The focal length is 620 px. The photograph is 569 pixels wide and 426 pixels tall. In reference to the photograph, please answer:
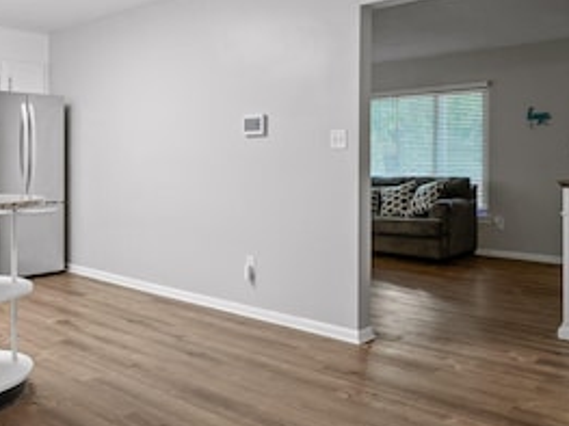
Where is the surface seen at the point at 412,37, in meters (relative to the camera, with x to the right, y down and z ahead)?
(1.36, -1.89, 6.64)

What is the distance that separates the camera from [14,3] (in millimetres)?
4963

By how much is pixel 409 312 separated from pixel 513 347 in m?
0.94

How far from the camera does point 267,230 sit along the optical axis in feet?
14.0

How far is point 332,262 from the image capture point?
391 centimetres

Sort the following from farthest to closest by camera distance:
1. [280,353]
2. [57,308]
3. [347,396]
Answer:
[57,308]
[280,353]
[347,396]

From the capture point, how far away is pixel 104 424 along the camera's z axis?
2.61 m

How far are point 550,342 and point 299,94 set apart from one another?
84.9 inches

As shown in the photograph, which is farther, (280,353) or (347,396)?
(280,353)

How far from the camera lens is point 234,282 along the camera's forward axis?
14.7 ft

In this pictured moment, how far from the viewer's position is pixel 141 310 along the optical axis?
14.8 feet

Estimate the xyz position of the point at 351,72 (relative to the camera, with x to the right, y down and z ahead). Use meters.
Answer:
(0.40, -0.85, 3.72)

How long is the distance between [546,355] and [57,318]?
121 inches

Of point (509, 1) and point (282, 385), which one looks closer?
point (282, 385)

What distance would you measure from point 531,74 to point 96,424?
623cm

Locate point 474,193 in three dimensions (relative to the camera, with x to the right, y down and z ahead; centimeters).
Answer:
(221, -25, 737)

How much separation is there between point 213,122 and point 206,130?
0.09m

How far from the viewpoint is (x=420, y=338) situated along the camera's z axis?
3.95 m

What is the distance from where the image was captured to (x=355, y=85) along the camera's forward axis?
3.70 meters

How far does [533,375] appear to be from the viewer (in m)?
3.29

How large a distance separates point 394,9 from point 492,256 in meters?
3.37

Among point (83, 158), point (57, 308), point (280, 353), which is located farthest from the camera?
point (83, 158)

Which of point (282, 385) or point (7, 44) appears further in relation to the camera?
point (7, 44)
